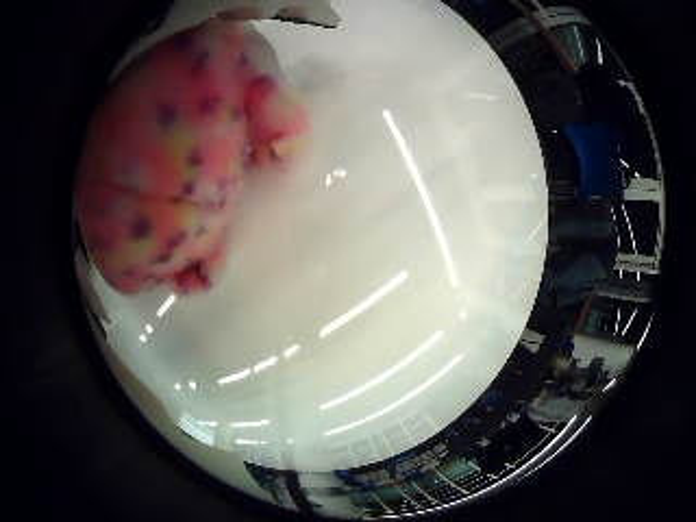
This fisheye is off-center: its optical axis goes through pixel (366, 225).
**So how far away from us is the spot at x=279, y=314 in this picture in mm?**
61 millimeters.

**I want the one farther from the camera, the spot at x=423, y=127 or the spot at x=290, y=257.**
The spot at x=423, y=127, I'd say.

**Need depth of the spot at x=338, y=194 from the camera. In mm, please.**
The depth is 69 millimeters.

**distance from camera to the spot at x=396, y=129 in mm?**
The camera is 79 millimeters from the spot at x=396, y=129.

